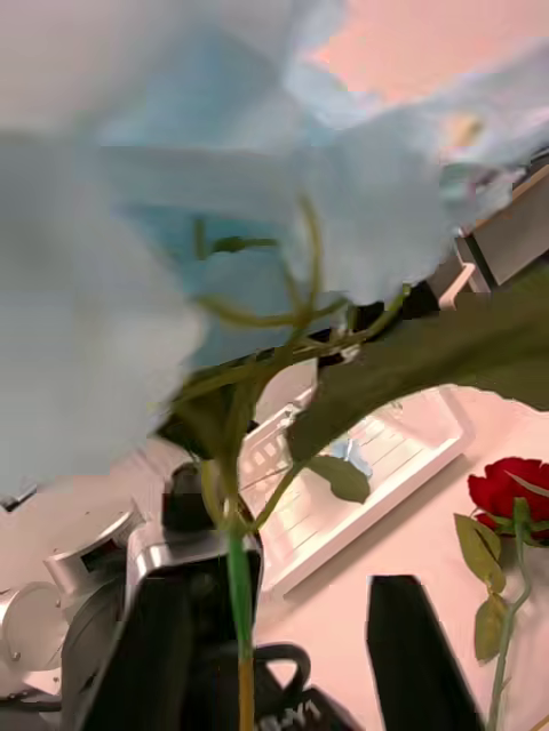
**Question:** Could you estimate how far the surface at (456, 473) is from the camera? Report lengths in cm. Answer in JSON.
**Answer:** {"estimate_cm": 58.1}

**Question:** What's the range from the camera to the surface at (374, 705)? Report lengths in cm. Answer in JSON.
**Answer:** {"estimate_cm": 39.6}

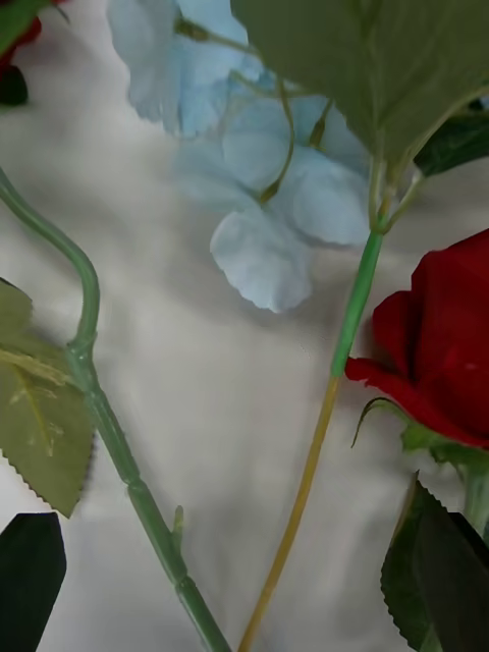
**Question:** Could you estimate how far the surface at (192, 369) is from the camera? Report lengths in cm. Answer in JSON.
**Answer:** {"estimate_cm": 13.6}

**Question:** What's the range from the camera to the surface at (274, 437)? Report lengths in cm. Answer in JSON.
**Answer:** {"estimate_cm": 14.0}

